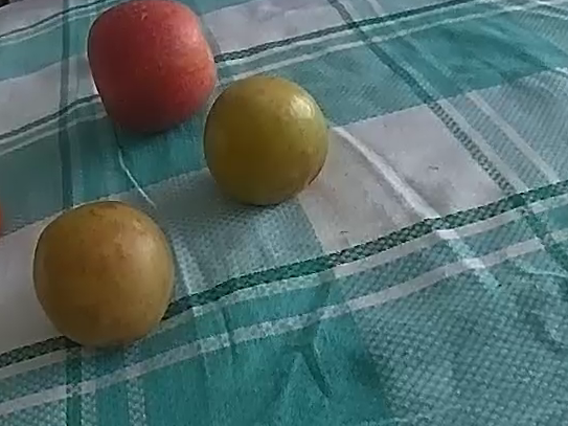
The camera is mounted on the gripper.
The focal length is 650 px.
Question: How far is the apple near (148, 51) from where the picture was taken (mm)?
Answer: approx. 275 mm

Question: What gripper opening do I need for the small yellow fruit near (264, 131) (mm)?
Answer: approx. 48 mm

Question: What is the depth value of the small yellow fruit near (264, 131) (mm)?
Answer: approx. 234 mm

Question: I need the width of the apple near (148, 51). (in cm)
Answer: approx. 5.5 cm

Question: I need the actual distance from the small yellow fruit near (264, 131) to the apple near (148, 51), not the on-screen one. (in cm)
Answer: approx. 8.0 cm

